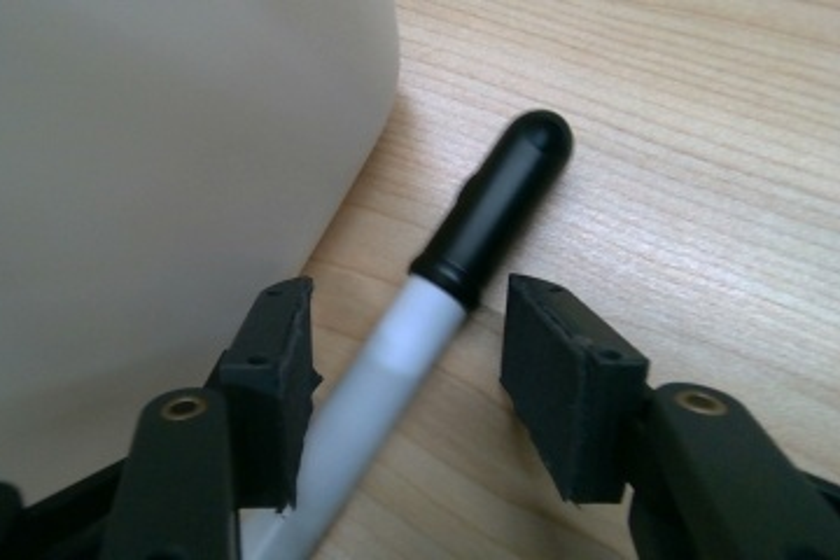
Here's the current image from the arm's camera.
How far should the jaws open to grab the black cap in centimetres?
1.2 centimetres.
